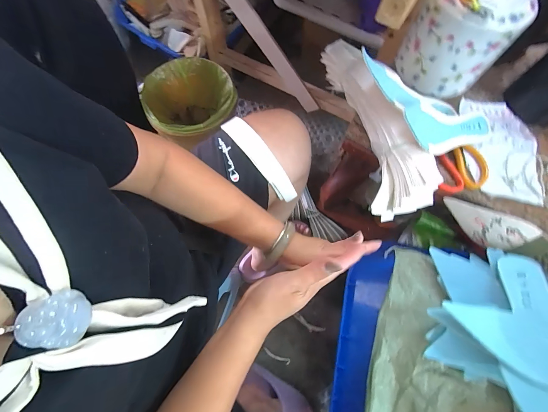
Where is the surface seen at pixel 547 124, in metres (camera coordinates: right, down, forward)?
(0.532, -0.158, 0.492)

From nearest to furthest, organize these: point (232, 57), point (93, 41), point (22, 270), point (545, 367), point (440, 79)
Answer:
point (22, 270)
point (545, 367)
point (440, 79)
point (93, 41)
point (232, 57)

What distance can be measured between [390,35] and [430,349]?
0.62m

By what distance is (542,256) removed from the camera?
42.1 cm

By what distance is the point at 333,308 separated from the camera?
2.755ft

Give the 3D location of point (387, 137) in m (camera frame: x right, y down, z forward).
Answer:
(0.189, -0.114, 0.423)

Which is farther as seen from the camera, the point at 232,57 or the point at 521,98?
the point at 232,57

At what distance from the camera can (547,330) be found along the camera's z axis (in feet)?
1.12

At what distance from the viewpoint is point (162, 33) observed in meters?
1.04

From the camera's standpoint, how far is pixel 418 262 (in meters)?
0.47

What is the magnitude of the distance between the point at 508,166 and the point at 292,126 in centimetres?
39.6

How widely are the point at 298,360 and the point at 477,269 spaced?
564 millimetres

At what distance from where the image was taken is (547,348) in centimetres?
32.7

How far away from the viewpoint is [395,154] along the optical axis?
407 millimetres

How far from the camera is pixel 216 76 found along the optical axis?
0.80 metres

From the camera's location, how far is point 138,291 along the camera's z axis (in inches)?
8.15

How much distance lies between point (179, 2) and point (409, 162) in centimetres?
114.6

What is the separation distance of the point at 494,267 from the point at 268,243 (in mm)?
375

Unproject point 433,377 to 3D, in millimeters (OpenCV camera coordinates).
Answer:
(250, 269, 396)

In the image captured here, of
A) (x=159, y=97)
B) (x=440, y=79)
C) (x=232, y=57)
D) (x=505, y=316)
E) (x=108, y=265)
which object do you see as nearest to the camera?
(x=108, y=265)

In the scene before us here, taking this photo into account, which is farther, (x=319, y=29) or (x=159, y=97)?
(x=319, y=29)

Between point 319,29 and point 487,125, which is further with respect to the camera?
point 319,29

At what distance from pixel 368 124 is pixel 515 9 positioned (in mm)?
240
